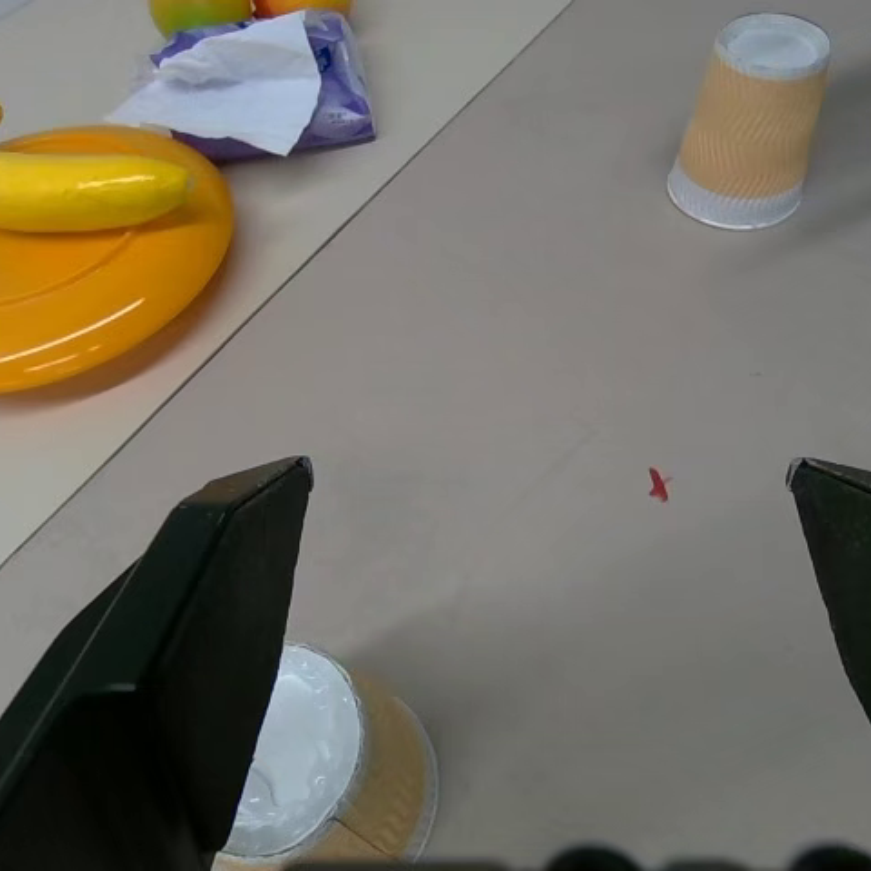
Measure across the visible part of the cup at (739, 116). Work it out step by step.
True size ~ 5.9 cm
Edge pixels: (696, 101), (810, 140)
Size in pixels = sqrt((810 - 696)**2 + (140 - 101)**2) = 120 px
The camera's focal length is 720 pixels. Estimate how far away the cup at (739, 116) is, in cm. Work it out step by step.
Distance = focal length * true size / size in pixels = 720 * 5.9 / 120 = 35.4 cm
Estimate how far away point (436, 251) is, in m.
0.39
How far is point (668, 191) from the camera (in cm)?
39.8
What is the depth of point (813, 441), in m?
0.30
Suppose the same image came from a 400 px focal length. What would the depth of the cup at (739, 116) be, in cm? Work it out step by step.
Distance = focal length * true size / size in pixels = 400 * 5.9 / 120 = 19.7 cm
